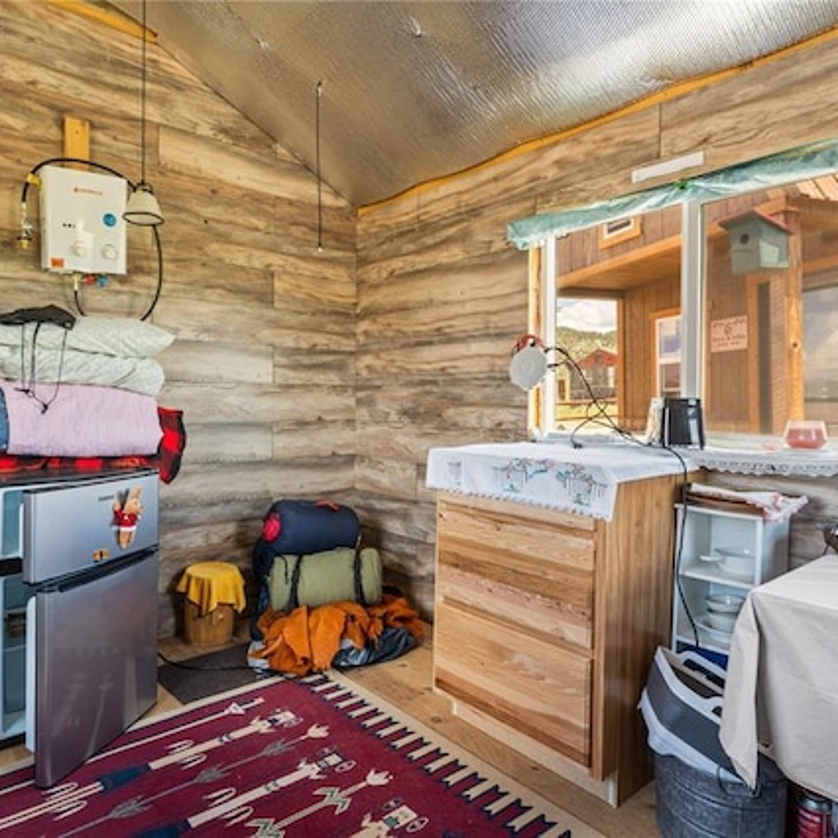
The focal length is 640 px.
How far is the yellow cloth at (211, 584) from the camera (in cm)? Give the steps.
Edge pixels: (176, 587), (244, 587)
Real size ≈ 32.2 cm
Apparent size = 244 − 176 = 68 px
Depth = focal length × real size ÷ apparent size = 640 × 32.2 ÷ 68 = 303.1 cm
